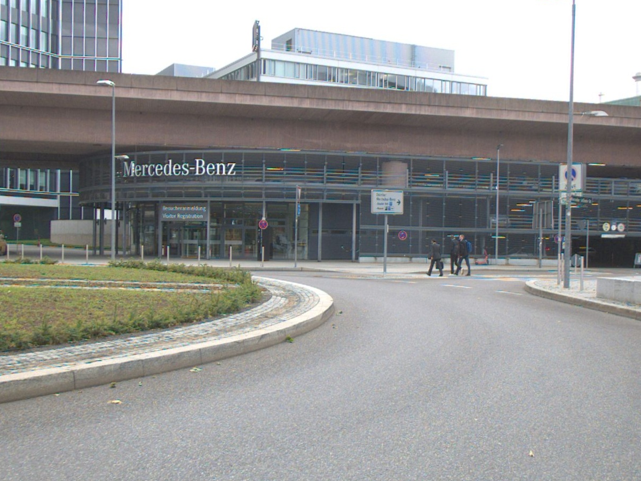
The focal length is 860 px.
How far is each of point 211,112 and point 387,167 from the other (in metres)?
14.1

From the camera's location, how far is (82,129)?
199 ft

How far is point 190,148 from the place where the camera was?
62528 mm

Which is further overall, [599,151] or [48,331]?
[599,151]

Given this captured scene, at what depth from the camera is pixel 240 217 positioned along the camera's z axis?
7789 cm

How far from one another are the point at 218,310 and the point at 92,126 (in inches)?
1984

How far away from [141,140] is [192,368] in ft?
177

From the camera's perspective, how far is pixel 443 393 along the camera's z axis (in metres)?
8.74

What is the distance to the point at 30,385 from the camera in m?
7.50

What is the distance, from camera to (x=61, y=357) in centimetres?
920

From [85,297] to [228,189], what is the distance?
44.2m

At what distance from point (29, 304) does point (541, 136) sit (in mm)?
60925

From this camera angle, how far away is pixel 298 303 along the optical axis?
1735cm

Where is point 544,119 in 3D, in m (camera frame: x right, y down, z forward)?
(16.79, -8.65, 64.84)

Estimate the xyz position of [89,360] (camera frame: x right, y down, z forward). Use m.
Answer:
(-2.50, 1.23, 9.29)

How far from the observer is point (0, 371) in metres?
8.42

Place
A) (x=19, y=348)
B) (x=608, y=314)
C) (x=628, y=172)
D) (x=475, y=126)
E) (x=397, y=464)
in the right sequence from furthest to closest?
1. (x=628, y=172)
2. (x=475, y=126)
3. (x=608, y=314)
4. (x=19, y=348)
5. (x=397, y=464)

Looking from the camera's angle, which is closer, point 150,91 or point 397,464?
point 397,464

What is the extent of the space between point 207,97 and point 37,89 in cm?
1113

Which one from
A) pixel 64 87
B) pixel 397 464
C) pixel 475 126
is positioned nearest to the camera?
pixel 397 464

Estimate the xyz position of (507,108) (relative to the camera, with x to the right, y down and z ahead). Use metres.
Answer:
(13.86, -9.33, 64.00)

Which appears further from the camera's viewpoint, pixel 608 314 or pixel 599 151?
pixel 599 151

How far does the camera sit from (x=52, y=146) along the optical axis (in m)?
62.5
